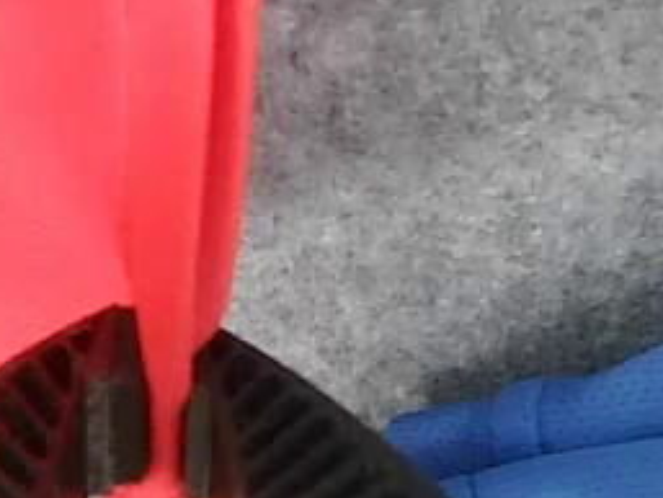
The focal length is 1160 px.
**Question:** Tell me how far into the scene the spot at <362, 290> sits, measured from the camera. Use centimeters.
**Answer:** approximately 17.2 centimeters

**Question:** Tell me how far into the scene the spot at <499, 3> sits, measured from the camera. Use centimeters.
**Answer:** approximately 15.1 centimeters

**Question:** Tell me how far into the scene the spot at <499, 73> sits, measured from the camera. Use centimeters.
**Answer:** approximately 15.6 centimeters

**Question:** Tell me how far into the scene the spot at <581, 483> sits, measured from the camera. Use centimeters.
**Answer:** approximately 15.7 centimeters

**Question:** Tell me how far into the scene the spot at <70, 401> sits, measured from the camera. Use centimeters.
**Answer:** approximately 11.5 centimeters

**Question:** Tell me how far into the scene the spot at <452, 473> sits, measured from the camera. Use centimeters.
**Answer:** approximately 16.5 centimeters

